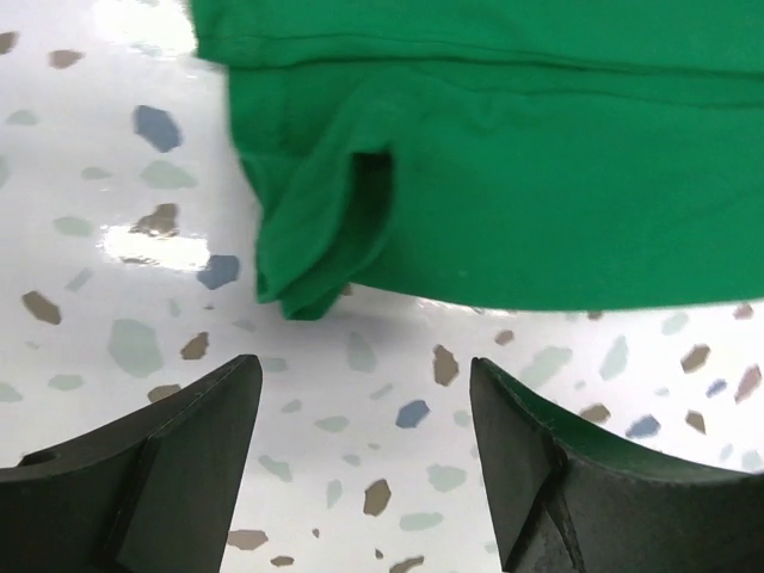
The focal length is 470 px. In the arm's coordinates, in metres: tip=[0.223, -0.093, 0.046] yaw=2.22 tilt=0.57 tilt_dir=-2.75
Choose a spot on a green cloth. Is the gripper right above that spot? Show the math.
Green cloth: at (510, 154)
Where the gripper would land: (351, 324)
Error right in the picture ≈ 0.060 m
Error up in the picture ≈ 0.065 m
Picture right, in the arm's axes = (cos(yaw), sin(yaw)) = (cos(2.22), sin(2.22)) = (-0.605, 0.797)
Picture up, in the arm's axes = (-sin(yaw), cos(yaw)) = (-0.797, -0.605)
Move = error right · picture right + error up · picture up = 0.060 · (-0.605, 0.797) + 0.065 · (-0.797, -0.605) = (-0.088, 0.008) m
Goal = tip + move = (0.223, -0.093) + (-0.088, 0.008) = (0.135, -0.085) m
Distance to move = √((-0.088)² + 0.008²) = 0.088 m
Lined up (within 0.02 m)? 0.088 ≥ 0.02, so no
